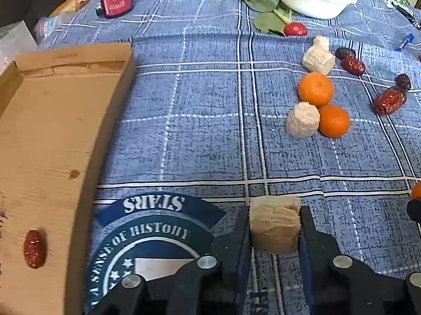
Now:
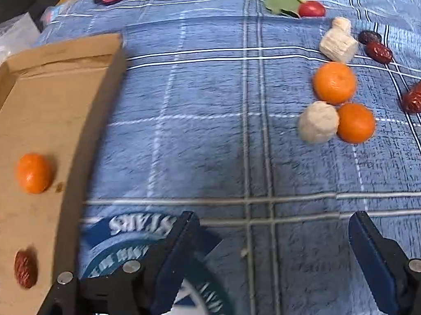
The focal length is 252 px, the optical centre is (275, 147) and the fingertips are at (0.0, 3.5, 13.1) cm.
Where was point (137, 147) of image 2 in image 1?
[148, 140]
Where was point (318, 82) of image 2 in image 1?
[301, 89]
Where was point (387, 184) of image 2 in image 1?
[362, 170]
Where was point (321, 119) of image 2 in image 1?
[305, 116]
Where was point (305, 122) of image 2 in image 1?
[292, 119]
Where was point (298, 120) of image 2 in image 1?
[286, 119]
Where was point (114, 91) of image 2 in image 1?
[125, 93]
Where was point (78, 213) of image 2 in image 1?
[92, 196]
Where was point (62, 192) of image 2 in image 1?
[81, 179]
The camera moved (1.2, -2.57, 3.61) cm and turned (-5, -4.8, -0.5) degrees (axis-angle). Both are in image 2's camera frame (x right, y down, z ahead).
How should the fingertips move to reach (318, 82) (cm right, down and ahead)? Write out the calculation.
In image 1: (301, 89)
Lens distortion: small
With the camera's turn undone = (301, 89) rotated by (5, 4.8, 0.5) degrees = (324, 65)
Shift in y = 65 - 82 = -17 px
Pixels from centre = 65 - 147 = -82 px
Depth = (focal length * move down - pixels from centre * move ahead) / shift = (252 * (-2.57) - (-82) * 3.61) / (-17) = (-647.64 - (-296.02)) / (-17) = -351.62 / (-17) = 20.7 cm
Right of the camera ~ 3.7 cm
Down from the camera ~ -5.5 cm
From the fingertips = (right, down, depth) - fingertips = (3.7, -5.5, 20.7) - (0.0, 3.5, 13.1) = (3.7, -9.0, 7.6) cm
Between the fingers? no
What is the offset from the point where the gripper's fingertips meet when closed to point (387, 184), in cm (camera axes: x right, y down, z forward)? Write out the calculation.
In image 1: (362, 170)
Lens distortion: significant, but it mostly cancels in the depth
With the camera's turn undone = (362, 170) rotated by (5, 4.8, 0.5) degrees = (386, 149)
Shift in y = 149 - 184 = -35 px
Pixels from centre = 149 - 147 = 2 px
Depth = (focal length * move down - pixels from centre * move ahead) / shift = (252 * (-2.57) - 2 * 3.61) / (-35) = (-647.64 - 7.22) / (-35) = -654.86 / (-35) = 18.7 cm
Right of the camera ~ 9.0 cm
Down from the camera ~ 3.0 cm
From the fingertips = (right, down, depth) - fingertips = (9.0, 3.0, 18.7) - (0.0, 3.5, 13.1) = (9.0, -0.5, 5.6) cm
Between the fingers? no
